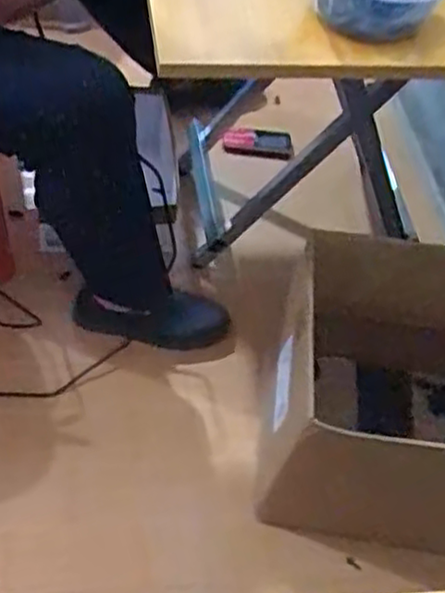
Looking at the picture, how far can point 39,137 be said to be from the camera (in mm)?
1001

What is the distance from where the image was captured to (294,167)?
1.074 metres

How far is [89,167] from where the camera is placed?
1.056 m

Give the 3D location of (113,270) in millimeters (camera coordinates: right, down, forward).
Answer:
(-174, -40, 1127)

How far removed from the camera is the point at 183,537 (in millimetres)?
910

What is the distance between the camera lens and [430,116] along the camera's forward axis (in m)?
1.407

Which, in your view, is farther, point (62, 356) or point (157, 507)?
point (62, 356)

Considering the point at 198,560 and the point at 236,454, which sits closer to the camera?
the point at 198,560

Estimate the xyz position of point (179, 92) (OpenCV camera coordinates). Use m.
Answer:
(-0.080, -0.359, 1.288)

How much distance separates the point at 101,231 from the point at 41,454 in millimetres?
369

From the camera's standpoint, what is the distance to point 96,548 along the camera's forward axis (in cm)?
90.7

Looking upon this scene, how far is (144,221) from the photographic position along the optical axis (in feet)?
3.635

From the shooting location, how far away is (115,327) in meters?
1.080

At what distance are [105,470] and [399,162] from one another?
91.1 cm

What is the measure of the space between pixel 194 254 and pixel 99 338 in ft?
0.721

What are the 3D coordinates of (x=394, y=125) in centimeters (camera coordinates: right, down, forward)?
(32.7, -32.8, 145.3)

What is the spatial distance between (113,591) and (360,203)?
72.1cm

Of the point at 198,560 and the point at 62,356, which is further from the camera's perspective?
the point at 62,356

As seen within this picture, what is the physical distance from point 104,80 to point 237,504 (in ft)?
1.878

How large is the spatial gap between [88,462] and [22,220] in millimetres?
462

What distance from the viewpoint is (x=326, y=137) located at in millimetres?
1040
